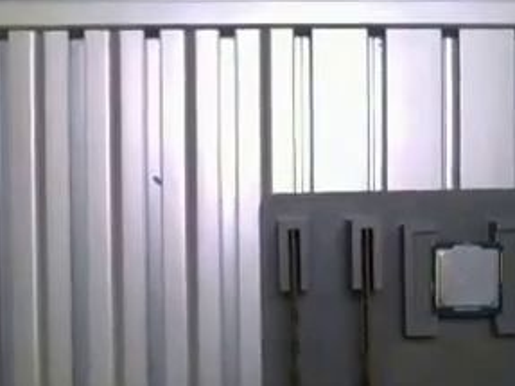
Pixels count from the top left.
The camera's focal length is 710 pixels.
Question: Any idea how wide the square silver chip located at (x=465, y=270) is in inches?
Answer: 1.3

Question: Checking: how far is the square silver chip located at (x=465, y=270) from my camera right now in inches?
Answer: 14.1

